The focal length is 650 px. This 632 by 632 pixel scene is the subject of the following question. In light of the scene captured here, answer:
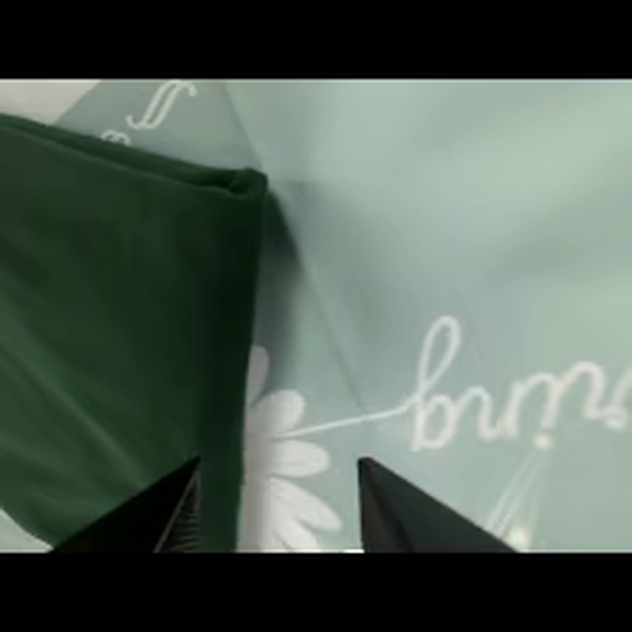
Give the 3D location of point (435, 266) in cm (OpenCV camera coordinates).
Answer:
(4.5, -2.4, 18.2)

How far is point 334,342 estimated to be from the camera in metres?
0.21

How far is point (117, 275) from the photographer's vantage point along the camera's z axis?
0.25 meters

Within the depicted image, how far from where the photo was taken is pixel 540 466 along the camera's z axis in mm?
186

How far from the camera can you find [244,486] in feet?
0.88

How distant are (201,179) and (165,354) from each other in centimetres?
7.2

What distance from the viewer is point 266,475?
25.6cm

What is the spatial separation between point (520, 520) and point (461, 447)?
1.10 inches

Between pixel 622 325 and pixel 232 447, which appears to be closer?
pixel 622 325

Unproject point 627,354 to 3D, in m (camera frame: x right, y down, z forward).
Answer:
(0.087, 0.001, 0.160)

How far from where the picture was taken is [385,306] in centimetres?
19.6

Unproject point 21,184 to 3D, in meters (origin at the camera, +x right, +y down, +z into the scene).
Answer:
(-0.105, -0.069, 0.269)

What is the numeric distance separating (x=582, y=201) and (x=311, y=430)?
11.7 centimetres

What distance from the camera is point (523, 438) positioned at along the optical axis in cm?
18.5

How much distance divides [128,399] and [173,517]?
0.418ft

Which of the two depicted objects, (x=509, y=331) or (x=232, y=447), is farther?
(x=232, y=447)

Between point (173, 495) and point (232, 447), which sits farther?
point (232, 447)

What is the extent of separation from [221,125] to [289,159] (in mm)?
27

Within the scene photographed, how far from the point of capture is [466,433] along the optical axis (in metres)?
0.20

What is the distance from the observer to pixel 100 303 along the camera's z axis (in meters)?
0.27

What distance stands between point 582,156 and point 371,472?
9.6 cm
